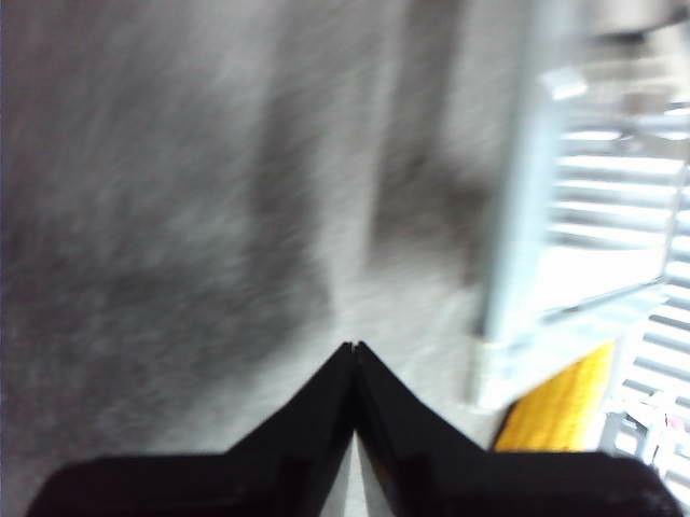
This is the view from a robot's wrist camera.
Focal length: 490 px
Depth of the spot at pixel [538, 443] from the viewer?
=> About 0.270m.
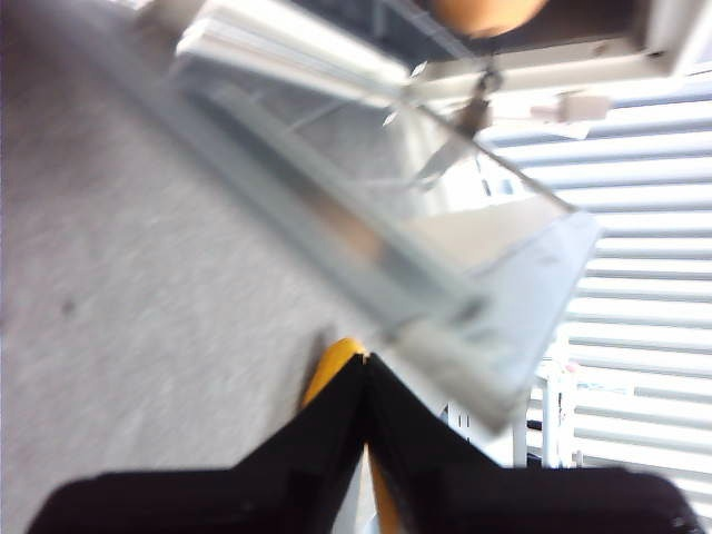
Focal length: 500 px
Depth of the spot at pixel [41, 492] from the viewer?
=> About 0.176m.
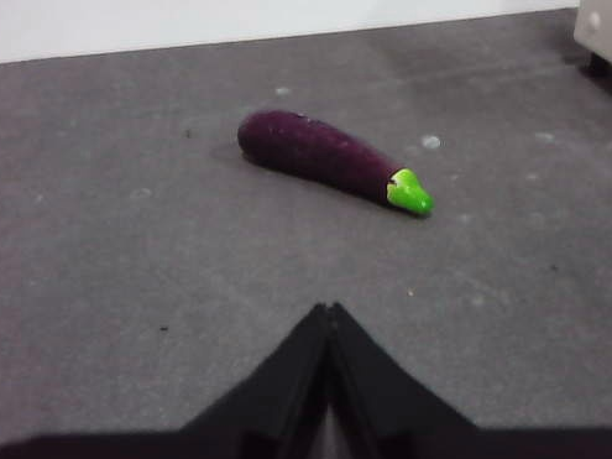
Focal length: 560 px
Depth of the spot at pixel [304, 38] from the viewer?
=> About 0.693m.
